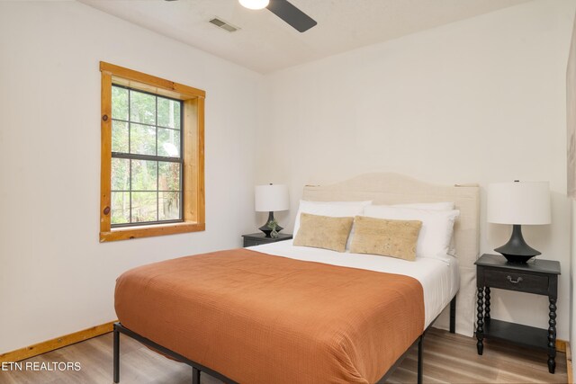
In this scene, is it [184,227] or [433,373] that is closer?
[433,373]

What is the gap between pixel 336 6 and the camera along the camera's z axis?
9.61 ft

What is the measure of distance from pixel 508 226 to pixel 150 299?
111 inches

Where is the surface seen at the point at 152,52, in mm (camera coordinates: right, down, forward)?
(-1324, -1364, 3480)

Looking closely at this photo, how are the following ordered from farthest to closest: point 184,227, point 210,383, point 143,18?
1. point 184,227
2. point 143,18
3. point 210,383

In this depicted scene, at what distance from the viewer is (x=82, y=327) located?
2945 mm

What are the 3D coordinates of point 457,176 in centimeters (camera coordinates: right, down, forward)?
(153, -14, 321)

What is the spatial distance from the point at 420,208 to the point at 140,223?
8.86ft

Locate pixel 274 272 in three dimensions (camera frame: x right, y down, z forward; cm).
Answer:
(-9, 52, 231)

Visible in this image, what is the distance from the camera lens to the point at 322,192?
4.00 meters

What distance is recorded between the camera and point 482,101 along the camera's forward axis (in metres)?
3.09

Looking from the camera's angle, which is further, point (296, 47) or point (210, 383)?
point (296, 47)

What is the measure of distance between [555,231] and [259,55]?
10.8ft

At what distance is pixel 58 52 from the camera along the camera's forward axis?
2.83 metres

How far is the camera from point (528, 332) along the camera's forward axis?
8.89 ft

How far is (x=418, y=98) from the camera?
3428mm

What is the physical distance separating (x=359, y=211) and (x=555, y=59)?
196 cm

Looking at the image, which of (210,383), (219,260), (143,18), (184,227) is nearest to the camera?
(210,383)

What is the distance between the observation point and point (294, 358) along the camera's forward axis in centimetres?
142

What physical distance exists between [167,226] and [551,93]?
3.60 m

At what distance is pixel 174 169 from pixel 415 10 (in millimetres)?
2827

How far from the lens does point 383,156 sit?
11.9 ft
